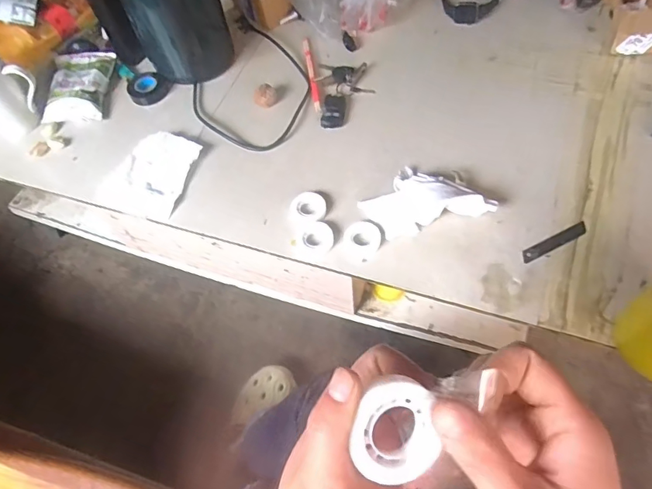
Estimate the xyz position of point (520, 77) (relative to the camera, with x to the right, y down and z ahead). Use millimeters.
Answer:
(306, -263, 726)

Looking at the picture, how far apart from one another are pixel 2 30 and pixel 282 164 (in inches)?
22.30

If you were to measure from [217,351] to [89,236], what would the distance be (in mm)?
428

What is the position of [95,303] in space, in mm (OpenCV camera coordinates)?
(-533, 136, 1091)

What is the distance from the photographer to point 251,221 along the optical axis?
650 millimetres

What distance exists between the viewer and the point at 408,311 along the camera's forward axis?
0.909 metres

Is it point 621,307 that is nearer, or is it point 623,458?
point 621,307

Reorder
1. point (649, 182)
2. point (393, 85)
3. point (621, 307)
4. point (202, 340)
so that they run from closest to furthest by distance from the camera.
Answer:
point (621, 307) < point (649, 182) < point (393, 85) < point (202, 340)

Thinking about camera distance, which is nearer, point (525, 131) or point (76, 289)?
point (525, 131)

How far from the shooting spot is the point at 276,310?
40.85 inches

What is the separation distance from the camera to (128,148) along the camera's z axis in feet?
2.388

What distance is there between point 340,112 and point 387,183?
0.157 meters

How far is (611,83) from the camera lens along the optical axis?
693 mm

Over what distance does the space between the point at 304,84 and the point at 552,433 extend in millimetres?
669

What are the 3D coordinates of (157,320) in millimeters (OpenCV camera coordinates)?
(-382, 171, 1061)

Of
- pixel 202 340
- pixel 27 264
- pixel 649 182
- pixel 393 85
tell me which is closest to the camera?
pixel 649 182

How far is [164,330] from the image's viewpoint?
3.442 ft

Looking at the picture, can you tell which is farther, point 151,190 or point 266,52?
point 266,52

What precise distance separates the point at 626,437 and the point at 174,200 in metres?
0.856

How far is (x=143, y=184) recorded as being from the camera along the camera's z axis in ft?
2.300

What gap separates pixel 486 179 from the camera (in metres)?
0.635

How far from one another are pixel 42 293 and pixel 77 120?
0.534m

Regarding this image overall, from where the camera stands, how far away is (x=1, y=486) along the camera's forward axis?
62.4cm
